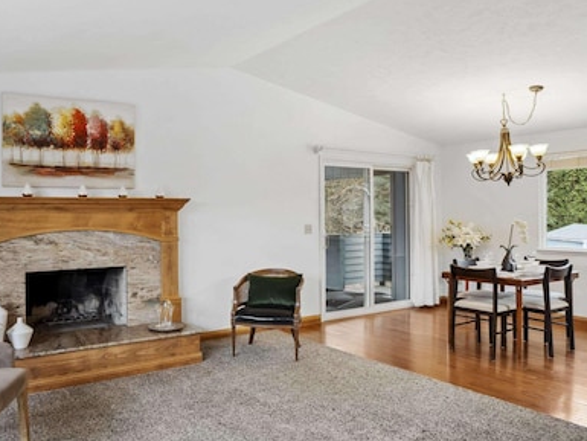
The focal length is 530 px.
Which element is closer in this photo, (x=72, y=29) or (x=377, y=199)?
(x=72, y=29)

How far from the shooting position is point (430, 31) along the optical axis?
4199mm

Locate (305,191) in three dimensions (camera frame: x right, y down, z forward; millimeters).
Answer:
(116, -327, 6089)

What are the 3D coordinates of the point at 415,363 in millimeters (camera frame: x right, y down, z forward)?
(1011, 1220, 4632)

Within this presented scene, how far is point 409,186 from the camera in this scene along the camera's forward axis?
7382 millimetres

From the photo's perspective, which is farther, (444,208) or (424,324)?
(444,208)

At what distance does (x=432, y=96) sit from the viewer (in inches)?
223

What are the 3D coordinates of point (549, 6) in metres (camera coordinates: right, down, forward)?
(1.65, -1.39, 3.76)

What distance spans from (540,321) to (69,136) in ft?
16.7

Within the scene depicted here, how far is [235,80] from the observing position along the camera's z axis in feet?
18.1

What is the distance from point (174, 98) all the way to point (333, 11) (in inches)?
75.2

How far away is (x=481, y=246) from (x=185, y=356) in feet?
14.7

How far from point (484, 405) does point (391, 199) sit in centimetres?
392

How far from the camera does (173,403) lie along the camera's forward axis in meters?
3.48

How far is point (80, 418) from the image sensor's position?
3145mm

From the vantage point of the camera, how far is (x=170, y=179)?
199 inches

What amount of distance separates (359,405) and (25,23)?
318 cm

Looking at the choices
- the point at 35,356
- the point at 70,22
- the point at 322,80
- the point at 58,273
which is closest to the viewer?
the point at 70,22

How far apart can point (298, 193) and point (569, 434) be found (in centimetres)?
353

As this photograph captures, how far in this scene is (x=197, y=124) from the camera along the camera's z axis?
523 cm

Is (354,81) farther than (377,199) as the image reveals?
No

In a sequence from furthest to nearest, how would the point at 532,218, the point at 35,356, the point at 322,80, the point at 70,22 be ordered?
the point at 532,218, the point at 322,80, the point at 35,356, the point at 70,22

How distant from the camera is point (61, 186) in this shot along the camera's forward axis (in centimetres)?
444
